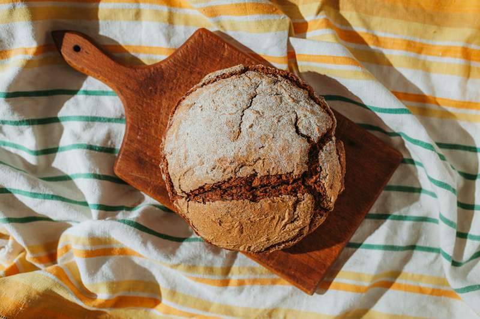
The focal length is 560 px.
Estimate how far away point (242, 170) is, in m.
0.567
